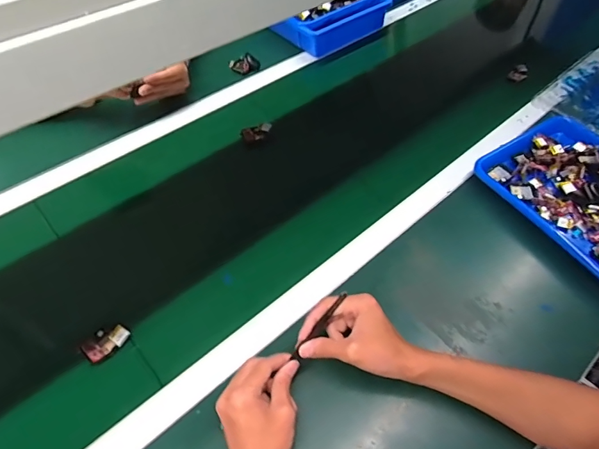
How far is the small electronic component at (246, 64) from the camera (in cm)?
88.4
